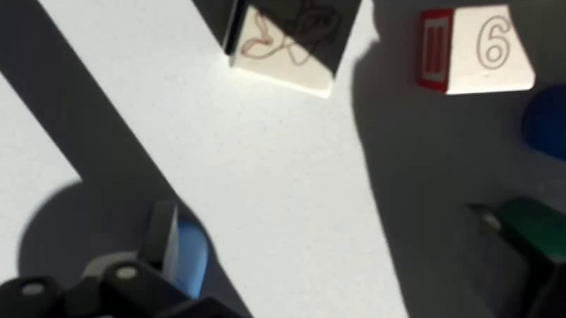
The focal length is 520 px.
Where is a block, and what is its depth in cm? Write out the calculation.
Location: (473, 59)
Edges: (471, 7), (477, 93)
Size in the image = √((477 - 471)² + (93 - 7)²) = 86 px
Physical size ≈ 2.9 cm
Distance = focal length · physical size / size in the image = 520 · 2.9 / 86 = 17.5 cm
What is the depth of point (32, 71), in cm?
20.7
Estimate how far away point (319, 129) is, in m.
0.215
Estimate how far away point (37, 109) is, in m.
0.211
